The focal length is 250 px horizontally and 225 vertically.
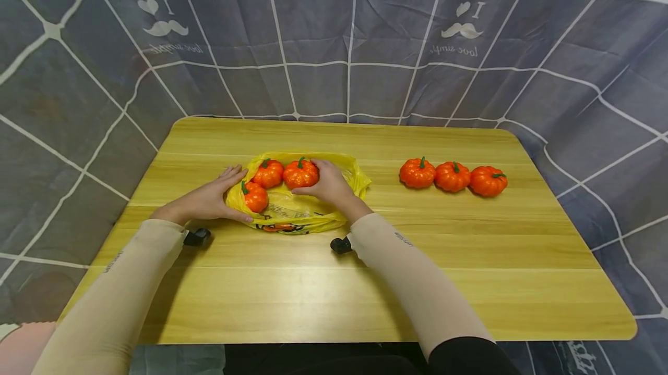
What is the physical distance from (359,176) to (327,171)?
0.095 metres

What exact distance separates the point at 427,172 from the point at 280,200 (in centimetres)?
34.5

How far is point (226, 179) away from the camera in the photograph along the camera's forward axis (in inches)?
19.89

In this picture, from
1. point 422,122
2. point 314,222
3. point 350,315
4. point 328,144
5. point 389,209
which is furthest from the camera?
point 422,122

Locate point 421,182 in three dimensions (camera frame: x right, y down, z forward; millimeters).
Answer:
(196, -10, 574)

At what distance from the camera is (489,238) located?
52.1 centimetres

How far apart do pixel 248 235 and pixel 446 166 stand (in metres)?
0.482

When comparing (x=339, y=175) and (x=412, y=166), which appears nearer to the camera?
(x=339, y=175)

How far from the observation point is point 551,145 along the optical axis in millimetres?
645

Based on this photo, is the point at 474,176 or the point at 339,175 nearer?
the point at 339,175

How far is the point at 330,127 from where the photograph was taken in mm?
715

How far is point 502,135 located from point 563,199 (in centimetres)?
25.1

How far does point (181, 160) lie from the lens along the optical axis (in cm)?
60.7

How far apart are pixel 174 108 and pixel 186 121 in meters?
0.045

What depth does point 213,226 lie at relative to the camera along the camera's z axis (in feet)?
1.664

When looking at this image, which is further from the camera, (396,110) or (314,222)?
(396,110)

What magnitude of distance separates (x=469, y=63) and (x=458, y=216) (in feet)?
1.282

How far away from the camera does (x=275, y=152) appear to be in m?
0.538

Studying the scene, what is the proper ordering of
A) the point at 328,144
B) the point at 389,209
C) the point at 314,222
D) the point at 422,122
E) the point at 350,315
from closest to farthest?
the point at 350,315 < the point at 314,222 < the point at 389,209 < the point at 328,144 < the point at 422,122

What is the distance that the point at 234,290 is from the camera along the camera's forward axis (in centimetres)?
44.2

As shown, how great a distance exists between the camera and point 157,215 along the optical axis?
1.332 ft

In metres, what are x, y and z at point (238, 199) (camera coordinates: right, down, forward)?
(-0.193, 0.028, 0.483)

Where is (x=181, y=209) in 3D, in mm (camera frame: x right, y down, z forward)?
(-263, 42, 416)
